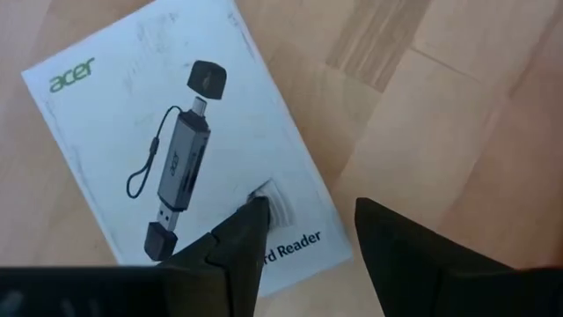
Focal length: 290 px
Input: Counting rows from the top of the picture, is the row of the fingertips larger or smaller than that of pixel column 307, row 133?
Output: larger
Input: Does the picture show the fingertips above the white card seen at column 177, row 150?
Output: no
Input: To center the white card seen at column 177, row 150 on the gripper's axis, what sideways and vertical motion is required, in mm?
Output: left by 52 mm, up by 20 mm
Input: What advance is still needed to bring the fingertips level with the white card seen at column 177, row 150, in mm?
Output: 11 mm
